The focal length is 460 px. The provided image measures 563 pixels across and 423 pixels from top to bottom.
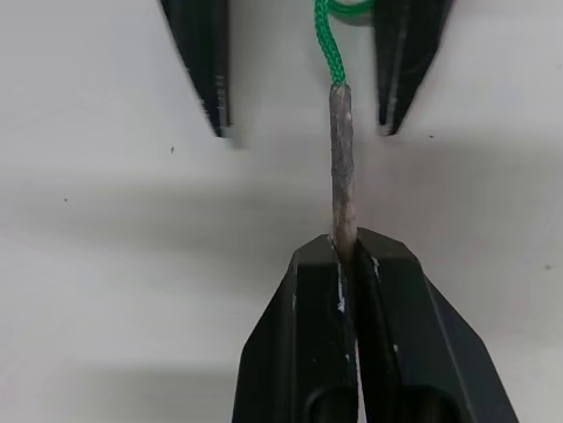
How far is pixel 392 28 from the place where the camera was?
83 mm

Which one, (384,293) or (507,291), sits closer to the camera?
(384,293)

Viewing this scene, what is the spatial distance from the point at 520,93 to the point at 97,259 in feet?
0.334

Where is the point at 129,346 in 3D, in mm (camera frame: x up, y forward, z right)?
(-30, 103, -34)

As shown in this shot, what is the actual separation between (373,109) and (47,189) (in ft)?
0.246

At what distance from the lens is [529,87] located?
10.0cm

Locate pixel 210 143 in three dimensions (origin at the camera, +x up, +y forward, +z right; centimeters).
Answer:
(1.5, 10.3, -1.6)

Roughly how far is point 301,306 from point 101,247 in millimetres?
56

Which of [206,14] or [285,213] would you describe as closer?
[206,14]

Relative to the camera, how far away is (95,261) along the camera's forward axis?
10.4cm

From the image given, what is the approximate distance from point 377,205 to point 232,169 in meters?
0.033

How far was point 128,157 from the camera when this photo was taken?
0.341 feet

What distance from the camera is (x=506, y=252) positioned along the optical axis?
9.9 cm

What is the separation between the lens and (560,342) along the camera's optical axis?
98mm

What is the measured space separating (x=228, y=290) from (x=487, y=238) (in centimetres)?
5.8

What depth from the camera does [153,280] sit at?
0.337 ft

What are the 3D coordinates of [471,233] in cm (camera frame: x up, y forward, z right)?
(-0.5, 9.9, 4.2)

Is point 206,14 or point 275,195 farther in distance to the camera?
point 275,195

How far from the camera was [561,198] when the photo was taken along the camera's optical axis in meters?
0.100

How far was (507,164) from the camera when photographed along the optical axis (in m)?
0.100

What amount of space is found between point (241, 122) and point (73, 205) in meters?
0.042
